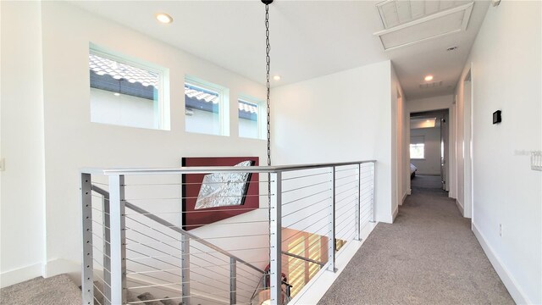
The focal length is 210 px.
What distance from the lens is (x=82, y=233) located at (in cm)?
119

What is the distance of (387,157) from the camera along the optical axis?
10.2 feet

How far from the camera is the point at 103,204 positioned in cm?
133

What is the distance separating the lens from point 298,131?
13.5 ft

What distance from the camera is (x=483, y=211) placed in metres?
2.21

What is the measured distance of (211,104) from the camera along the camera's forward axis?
349 centimetres

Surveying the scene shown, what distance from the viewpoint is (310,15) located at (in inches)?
83.8

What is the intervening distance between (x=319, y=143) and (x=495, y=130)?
2.31 meters

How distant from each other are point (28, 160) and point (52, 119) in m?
0.39

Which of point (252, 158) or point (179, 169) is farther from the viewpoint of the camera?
point (252, 158)

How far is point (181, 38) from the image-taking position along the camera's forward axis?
8.46 ft

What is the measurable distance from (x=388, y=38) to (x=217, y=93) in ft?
8.52

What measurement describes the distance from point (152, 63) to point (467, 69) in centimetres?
424

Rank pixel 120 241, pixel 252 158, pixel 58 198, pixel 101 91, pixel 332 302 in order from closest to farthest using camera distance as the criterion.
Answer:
pixel 120 241, pixel 332 302, pixel 58 198, pixel 101 91, pixel 252 158

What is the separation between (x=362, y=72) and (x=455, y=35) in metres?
1.13

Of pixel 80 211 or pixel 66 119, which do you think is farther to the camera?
pixel 66 119

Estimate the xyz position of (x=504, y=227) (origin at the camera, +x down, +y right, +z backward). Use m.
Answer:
(0.59, 1.84, -1.65)

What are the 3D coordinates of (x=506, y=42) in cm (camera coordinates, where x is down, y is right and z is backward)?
(-84, 180, -160)

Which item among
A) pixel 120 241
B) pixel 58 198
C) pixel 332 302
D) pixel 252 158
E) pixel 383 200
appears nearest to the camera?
pixel 120 241

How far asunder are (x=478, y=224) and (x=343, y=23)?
8.86 feet

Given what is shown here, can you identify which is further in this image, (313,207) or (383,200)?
(313,207)

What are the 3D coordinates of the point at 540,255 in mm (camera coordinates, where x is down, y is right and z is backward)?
(566, 1484, -1149)

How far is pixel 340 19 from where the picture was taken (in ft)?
7.19
